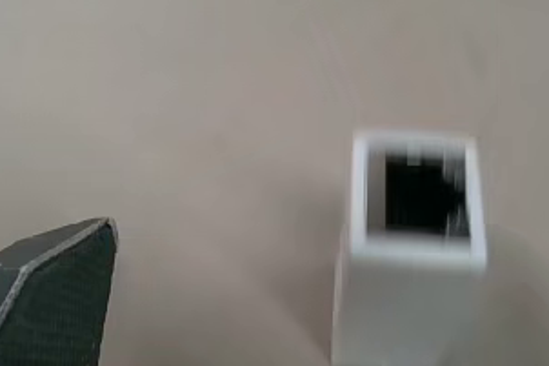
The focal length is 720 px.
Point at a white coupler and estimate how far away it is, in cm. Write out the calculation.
Location: (411, 241)
Edges: (340, 249), (485, 258)
Size in pixels = √((485 - 340)² + (258 - 249)²) = 145 px
Actual size ≈ 1.7 cm
Distance from the camera = focal length × actual size / size in pixels = 720 × 1.7 / 145 = 8.4 cm
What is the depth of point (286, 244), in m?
0.119
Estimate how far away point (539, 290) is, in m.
0.108
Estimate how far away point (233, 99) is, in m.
0.138
